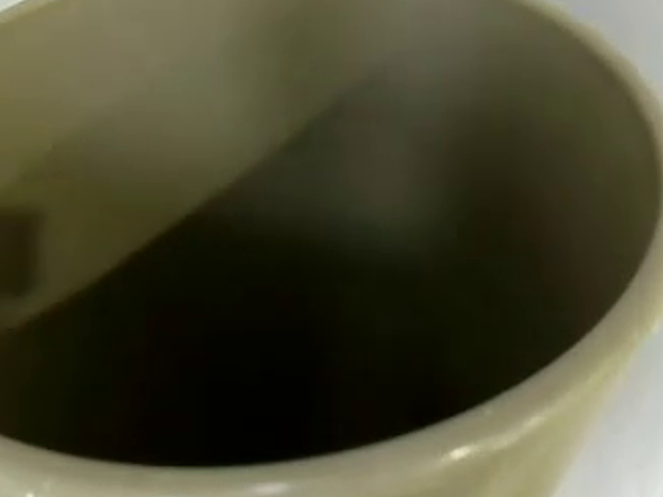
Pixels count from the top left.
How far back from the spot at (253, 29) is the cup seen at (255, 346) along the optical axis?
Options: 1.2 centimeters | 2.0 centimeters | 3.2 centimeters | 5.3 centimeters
3.2 centimeters
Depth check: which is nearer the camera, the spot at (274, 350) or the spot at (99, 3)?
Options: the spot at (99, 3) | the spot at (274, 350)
the spot at (99, 3)
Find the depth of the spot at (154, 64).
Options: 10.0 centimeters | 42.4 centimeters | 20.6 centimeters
10.0 centimeters
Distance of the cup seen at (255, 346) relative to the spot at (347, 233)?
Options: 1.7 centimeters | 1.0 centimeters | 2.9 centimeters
2.9 centimeters
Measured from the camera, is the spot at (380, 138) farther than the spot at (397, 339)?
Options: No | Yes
No
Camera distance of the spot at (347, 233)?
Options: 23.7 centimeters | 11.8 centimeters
11.8 centimeters
